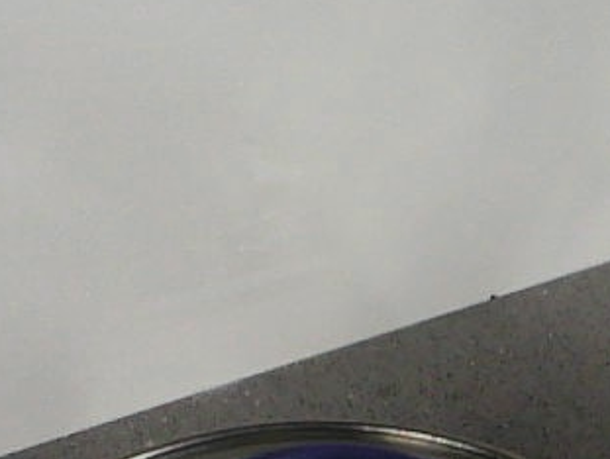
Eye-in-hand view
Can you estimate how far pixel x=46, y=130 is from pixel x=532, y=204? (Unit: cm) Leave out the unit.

25.3

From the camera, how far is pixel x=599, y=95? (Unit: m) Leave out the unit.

0.480

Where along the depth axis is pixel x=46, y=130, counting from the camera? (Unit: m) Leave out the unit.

0.357

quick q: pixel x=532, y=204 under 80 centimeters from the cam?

Yes

